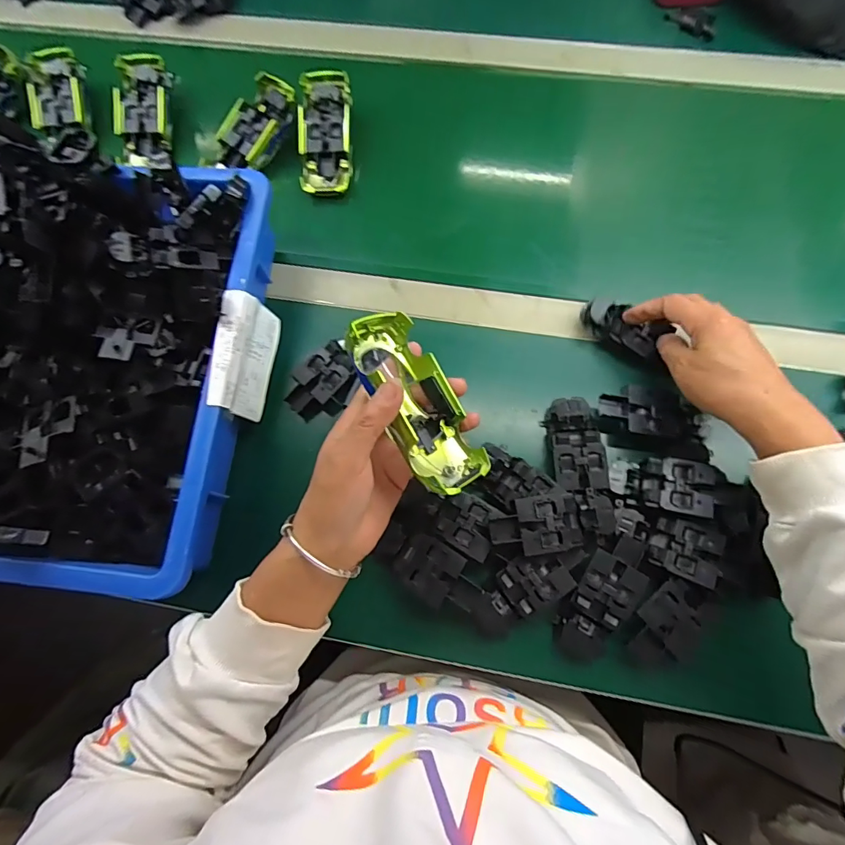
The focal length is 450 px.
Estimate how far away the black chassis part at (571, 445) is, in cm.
38.7
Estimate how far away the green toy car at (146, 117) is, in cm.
52.0
